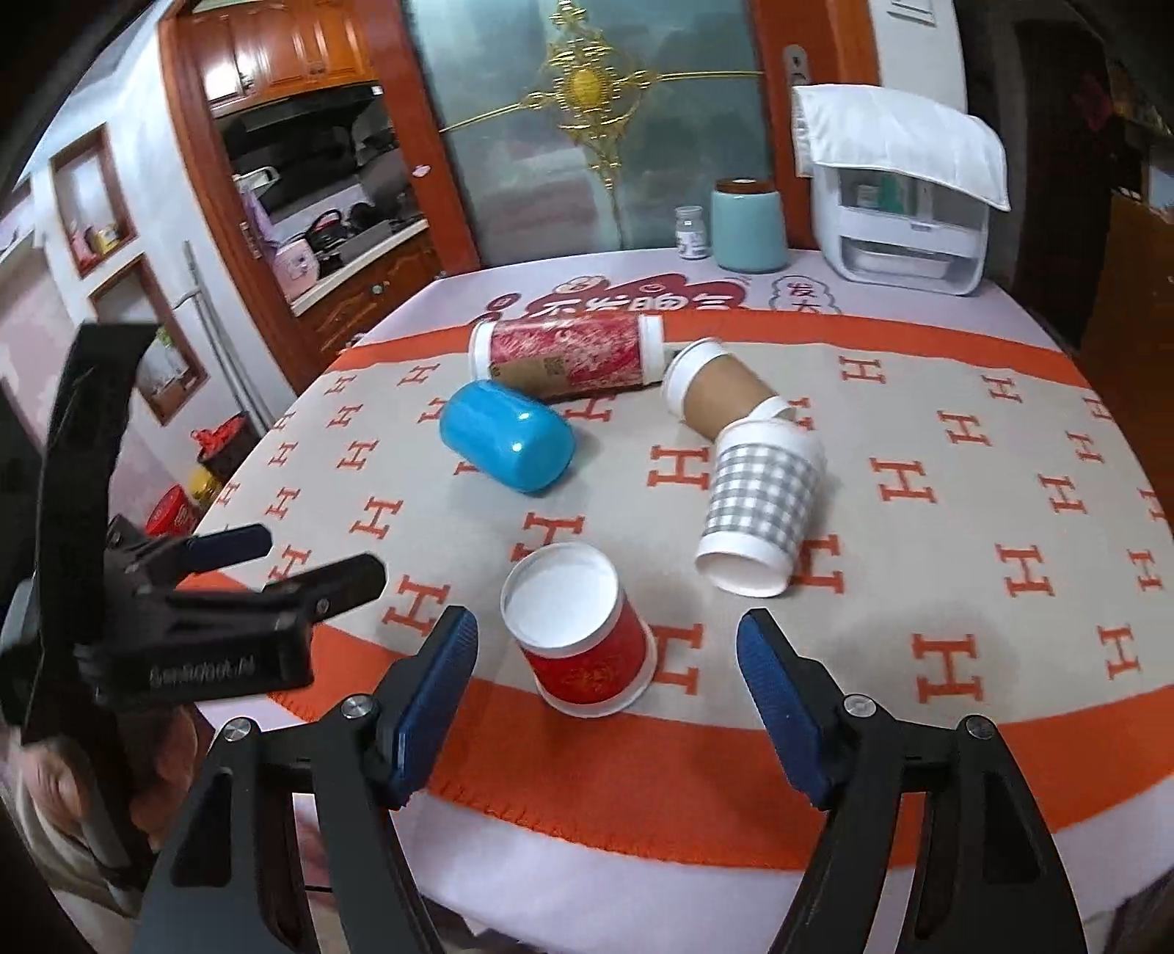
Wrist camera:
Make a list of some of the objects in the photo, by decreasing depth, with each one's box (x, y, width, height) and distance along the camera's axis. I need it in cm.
1. pink kitchen appliance: [272, 238, 48, 64]; 117.6 cm
2. small glass bottle: [676, 205, 34, 55]; 61.7 cm
3. teal canister: [711, 178, 79, 96]; 53.3 cm
4. white plastic storage box: [812, 166, 177, 129]; 43.8 cm
5. red cylindrical container: [469, 313, 197, 87]; 37.9 cm
6. blue cup: [440, 380, 135, 113]; 32.0 cm
7. brown paper cup: [662, 338, 133, 103]; 31.1 cm
8. gray checkered paper cup: [695, 419, 131, 178]; 23.7 cm
9. red paper cup: [501, 542, 156, 176]; 19.1 cm

